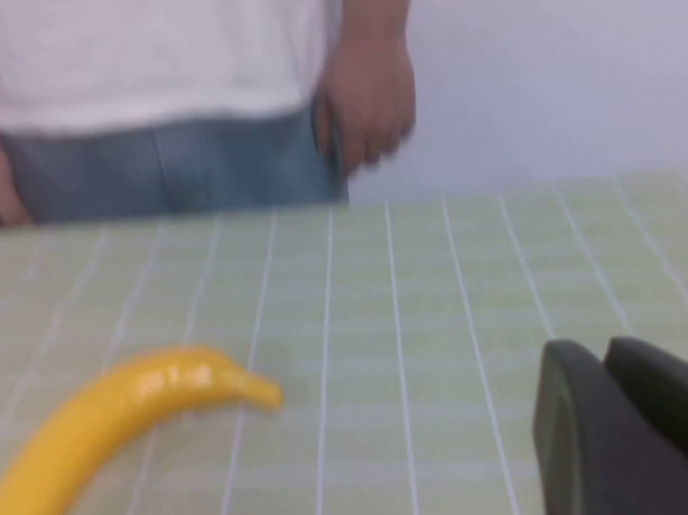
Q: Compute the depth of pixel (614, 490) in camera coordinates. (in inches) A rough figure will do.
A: Close to 3 inches.
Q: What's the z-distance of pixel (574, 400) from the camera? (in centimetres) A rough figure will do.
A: Somewhere near 10 centimetres.
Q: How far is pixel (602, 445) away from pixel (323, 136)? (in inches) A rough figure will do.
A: 25 inches or so.
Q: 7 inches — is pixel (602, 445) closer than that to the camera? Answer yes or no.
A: yes
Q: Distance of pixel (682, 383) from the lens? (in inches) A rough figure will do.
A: Depth: 4 inches.
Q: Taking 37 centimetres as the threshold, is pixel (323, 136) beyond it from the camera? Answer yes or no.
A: yes
